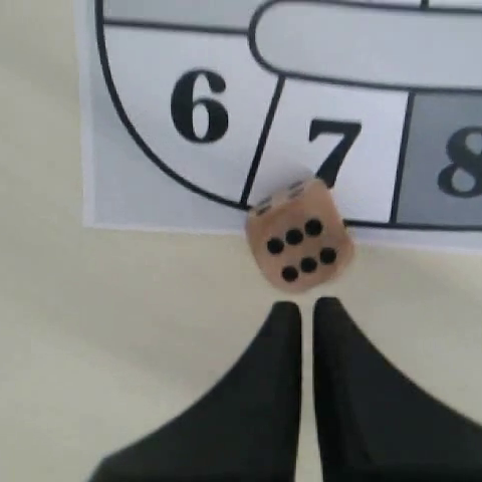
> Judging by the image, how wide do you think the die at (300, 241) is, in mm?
29 mm
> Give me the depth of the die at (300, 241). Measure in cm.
15 cm
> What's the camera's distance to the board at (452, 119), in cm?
17 cm
